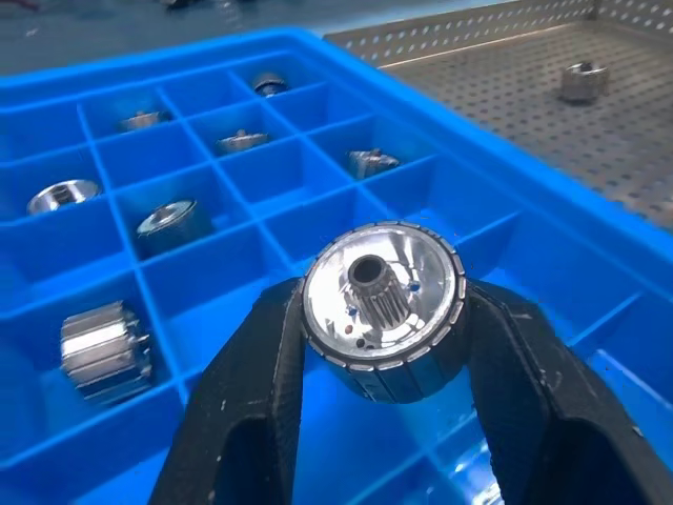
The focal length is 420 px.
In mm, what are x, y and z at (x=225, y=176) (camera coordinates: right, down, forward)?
(-57, -41, 207)

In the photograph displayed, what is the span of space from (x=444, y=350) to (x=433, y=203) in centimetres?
14.8

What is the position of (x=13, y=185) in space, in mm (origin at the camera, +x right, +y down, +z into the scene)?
(-172, -38, 213)

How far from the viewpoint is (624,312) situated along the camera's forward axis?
149 millimetres

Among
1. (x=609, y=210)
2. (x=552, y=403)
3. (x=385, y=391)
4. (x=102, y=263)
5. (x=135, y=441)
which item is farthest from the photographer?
(x=102, y=263)

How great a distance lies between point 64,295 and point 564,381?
6.47 inches

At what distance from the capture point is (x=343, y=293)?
0.096 m

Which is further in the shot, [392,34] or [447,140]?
[392,34]

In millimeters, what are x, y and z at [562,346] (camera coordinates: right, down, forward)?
(38, 15, 69)

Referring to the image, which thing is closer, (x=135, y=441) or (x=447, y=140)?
(x=135, y=441)

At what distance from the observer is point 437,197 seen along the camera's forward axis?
0.219 m

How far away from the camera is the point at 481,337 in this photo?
3.39 inches

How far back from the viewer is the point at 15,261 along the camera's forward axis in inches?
7.18

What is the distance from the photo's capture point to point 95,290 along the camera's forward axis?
0.509ft

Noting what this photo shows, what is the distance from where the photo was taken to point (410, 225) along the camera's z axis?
10.2 centimetres

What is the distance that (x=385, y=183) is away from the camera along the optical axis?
0.204 m

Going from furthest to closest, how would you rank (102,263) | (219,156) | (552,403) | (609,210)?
(219,156), (102,263), (609,210), (552,403)

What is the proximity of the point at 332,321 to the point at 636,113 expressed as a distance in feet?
1.287

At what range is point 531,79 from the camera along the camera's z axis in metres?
0.404

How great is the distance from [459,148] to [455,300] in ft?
0.430

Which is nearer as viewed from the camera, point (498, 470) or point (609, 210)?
point (498, 470)

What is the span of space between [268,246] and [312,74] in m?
0.170

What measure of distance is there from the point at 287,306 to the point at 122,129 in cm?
23.5
